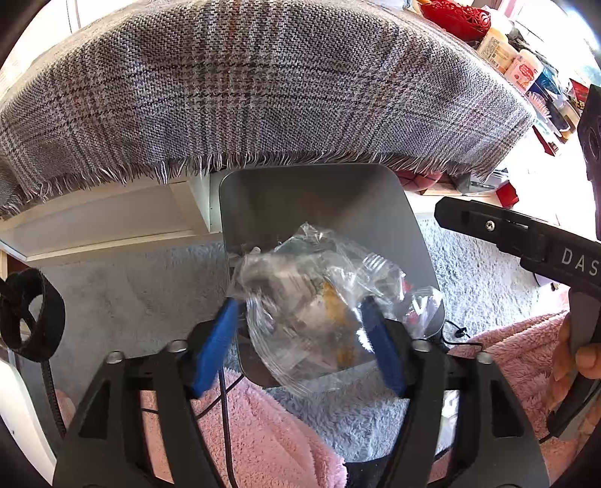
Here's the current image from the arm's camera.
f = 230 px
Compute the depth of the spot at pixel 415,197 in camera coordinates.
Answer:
48.3 centimeters.
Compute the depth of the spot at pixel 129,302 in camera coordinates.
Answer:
34.2 centimeters.
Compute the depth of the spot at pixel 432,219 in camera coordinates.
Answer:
52.9 centimeters.
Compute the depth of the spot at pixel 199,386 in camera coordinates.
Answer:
6.1 centimeters.
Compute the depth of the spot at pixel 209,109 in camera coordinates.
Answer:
14.1 centimeters.
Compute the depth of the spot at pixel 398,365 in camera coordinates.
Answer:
6.8 centimeters.
